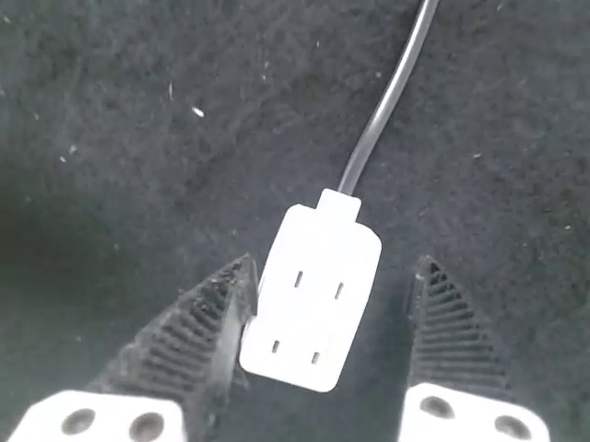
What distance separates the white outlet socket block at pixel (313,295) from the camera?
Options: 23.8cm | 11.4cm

11.4cm

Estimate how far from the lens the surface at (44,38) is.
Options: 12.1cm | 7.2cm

12.1cm

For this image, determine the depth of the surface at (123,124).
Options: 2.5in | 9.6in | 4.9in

4.9in

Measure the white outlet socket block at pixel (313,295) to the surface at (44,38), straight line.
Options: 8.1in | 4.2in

4.2in

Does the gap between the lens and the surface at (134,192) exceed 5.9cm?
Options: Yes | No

Yes

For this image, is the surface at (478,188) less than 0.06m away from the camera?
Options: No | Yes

No

